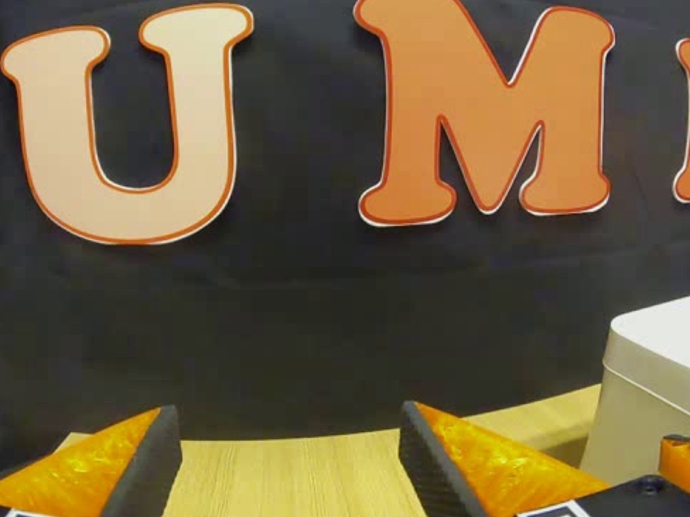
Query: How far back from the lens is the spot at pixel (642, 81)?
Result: About 525 mm.
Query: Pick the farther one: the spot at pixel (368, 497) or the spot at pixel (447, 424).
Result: The spot at pixel (368, 497).
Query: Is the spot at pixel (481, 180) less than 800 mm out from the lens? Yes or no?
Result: Yes.
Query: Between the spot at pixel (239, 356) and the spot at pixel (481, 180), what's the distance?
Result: About 376 mm.
